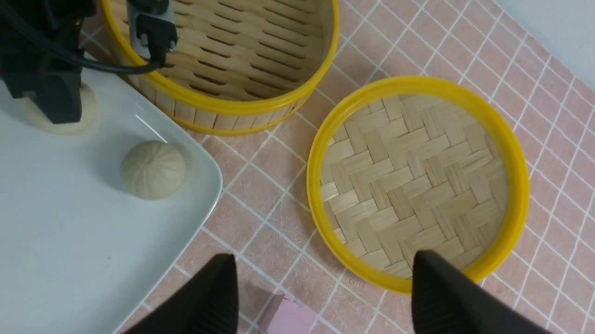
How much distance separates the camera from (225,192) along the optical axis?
0.412 meters

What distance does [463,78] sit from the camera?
55.0 centimetres

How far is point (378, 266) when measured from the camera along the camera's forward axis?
0.424 meters

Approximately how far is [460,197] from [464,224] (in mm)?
29

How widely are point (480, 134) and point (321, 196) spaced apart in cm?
18.2

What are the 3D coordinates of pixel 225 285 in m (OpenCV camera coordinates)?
(-0.020, 0.027, 0.103)

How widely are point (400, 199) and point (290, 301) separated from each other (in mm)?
165

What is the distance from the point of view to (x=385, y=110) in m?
0.463

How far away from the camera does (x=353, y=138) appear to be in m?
0.459

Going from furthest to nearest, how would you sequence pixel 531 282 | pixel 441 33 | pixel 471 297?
pixel 441 33, pixel 531 282, pixel 471 297

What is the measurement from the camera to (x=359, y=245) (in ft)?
1.414

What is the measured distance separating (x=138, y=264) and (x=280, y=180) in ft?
0.508

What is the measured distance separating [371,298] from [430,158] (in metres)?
0.162

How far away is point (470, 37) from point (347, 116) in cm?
24.6

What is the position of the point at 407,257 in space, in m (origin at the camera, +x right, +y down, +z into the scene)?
(0.103, 0.084, 0.430)

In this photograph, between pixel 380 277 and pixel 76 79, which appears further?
pixel 380 277

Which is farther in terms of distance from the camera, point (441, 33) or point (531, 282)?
point (441, 33)

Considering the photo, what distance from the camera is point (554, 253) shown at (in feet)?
1.703

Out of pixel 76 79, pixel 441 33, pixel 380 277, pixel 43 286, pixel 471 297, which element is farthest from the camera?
pixel 441 33

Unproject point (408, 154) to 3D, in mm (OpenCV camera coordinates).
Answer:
(112, -22, 461)

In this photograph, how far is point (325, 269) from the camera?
1.392 feet

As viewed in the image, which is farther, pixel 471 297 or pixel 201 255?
pixel 201 255

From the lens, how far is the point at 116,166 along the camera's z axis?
38.4 centimetres
